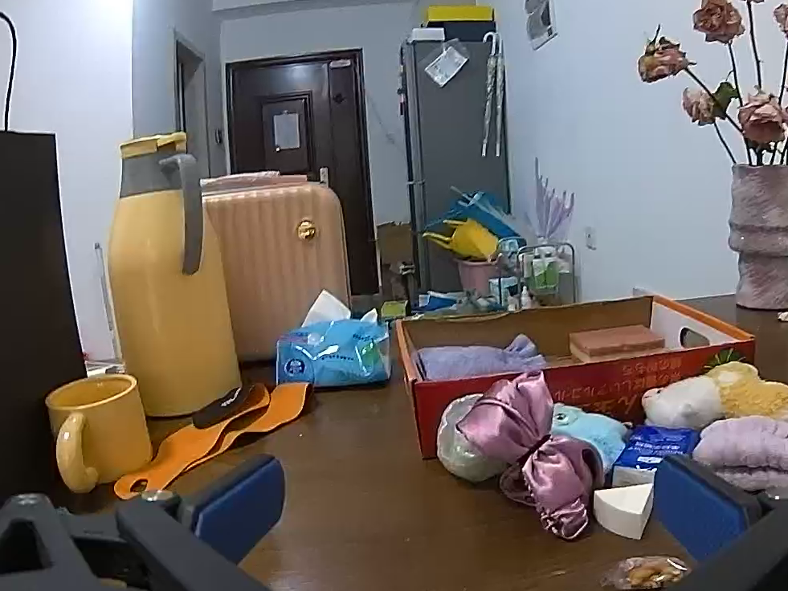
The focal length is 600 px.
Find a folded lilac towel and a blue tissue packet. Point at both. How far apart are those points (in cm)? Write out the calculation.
Folded lilac towel: pixel (768, 456), depth ≈ 38.4 cm
Blue tissue packet: pixel (334, 352), depth ≈ 67.6 cm
Offset in the image plane ≈ 37.3 cm
Depth offset = 67.6 - 38.4 = 29.2 cm
Total distance = √(offset in the image plane² + depth offset²) = √(37.3² + 29.2²) = 47.4 cm
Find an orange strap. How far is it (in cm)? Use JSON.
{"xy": [218, 436], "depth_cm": 53.6}
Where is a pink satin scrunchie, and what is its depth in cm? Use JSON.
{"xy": [539, 460], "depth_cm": 39.2}
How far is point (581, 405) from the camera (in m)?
0.512
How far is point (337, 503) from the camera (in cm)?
43.4
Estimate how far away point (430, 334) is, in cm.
70.5
